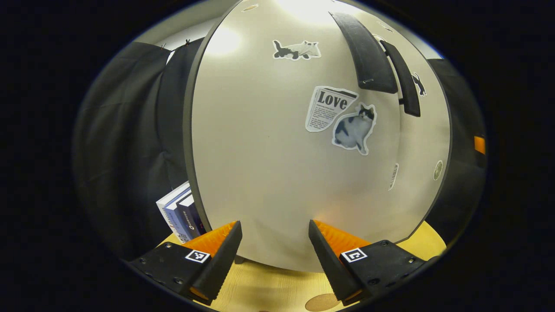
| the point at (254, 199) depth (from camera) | 159 mm |
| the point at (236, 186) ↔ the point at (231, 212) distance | 54 mm |
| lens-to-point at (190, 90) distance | 144 mm |
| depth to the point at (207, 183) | 176 mm |
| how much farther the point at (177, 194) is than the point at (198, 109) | 134 mm |
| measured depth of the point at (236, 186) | 162 mm |
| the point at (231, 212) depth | 178 mm |
